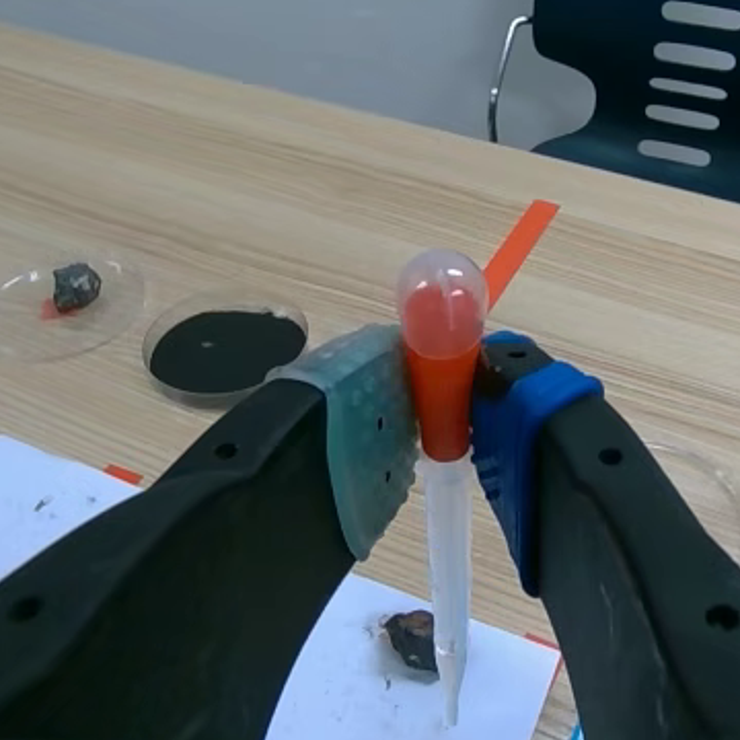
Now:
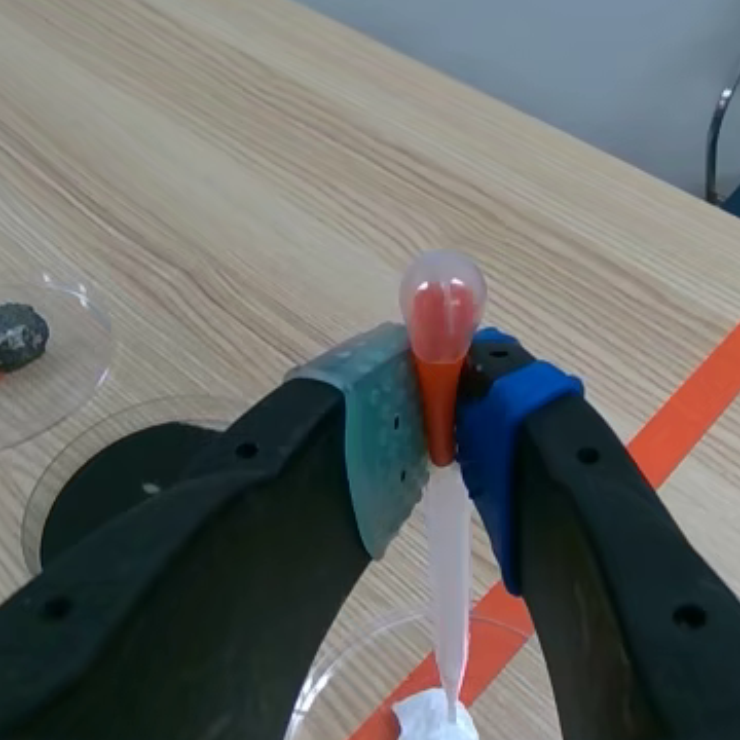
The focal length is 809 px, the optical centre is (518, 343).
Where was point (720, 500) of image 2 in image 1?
[539, 287]
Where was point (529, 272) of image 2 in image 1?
[395, 199]
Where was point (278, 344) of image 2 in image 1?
[251, 263]
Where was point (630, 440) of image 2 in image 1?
[482, 270]
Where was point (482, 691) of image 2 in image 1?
hidden
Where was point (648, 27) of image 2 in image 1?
[422, 51]
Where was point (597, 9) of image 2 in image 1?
[377, 42]
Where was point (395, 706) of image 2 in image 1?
hidden
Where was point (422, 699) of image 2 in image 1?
hidden
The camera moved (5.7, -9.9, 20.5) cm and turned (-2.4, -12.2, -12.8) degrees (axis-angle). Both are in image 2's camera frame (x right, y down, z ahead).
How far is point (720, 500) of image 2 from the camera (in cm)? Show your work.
In image 1: (539, 287)
Lens distortion: small
Corrected for the turn = (539, 287) rotated by (2.4, 12.2, 12.8) degrees = (730, 277)
Parallax in y = 277 - 500 = -223 px
Pixels from centre = 277 - 343 = -66 px
Depth = (focal length · move down - pixels from centre · move ahead) / parallax = (809 · (-9.9) - (-66) · 20.5) / (-223) = (-8009.1 - (-1353)) / (-223) = -6656.1 / (-223) = 29.8 cm
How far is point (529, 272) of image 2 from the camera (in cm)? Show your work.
In image 1: (395, 199)
Lens distortion: small
Corrected for the turn = (395, 199) rotated by (2.4, 12.2, 12.8) degrees = (605, 160)
Parallax in y = 160 - 272 = -112 px
Pixels from centre = 160 - 343 = -183 px
Depth = (focal length · move down - pixels from centre · move ahead) / parallax = (809 · (-9.9) - (-183) · 20.5) / (-112) = (-8009.1 - (-3751.5)) / (-112) = -4257.6 / (-112) = 38.0 cm
